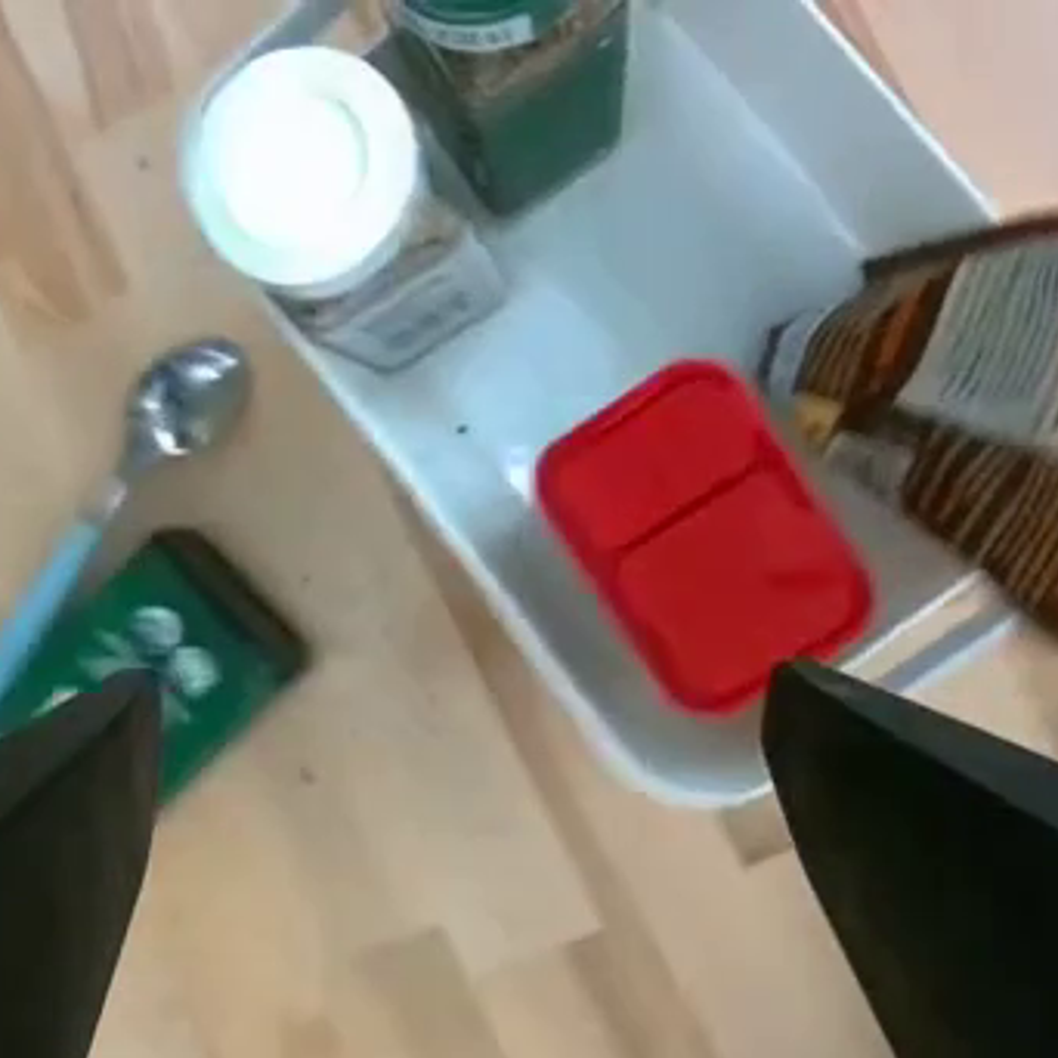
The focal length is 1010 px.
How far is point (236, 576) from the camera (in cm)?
30.0
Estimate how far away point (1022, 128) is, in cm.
26.5
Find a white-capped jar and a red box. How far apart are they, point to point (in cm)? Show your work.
White-capped jar: pixel (307, 171), depth ≈ 18.6 cm
Red box: pixel (700, 570), depth ≈ 19.9 cm
Difference across the image ≈ 10.7 cm
Depth difference = 19.9 - 18.6 = 1.3 cm
Distance = √(difference across the image² + depth difference²) = √(10.7² + 1.3²) = 10.8 cm
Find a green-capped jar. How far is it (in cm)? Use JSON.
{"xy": [490, 75], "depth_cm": 19.7}
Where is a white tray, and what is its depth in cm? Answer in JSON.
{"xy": [561, 335], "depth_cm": 28.4}
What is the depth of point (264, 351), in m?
0.30
